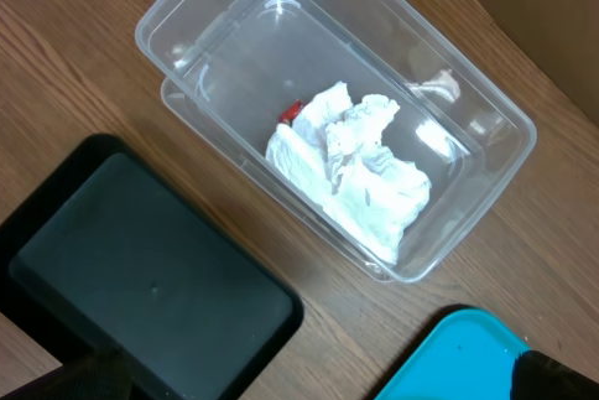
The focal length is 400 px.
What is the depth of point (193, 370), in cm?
40.7
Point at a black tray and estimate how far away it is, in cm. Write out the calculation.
Position in the image: (108, 268)
Edge pixels: (27, 198), (245, 385)
Size in the image = √((245 - 27)² + (385 - 198)²) = 287 px
Real size ≈ 28.5 cm
Distance = focal length · real size / size in the image = 400 · 28.5 / 287 = 39.7 cm
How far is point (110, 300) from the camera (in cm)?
40.2
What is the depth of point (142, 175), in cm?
41.2
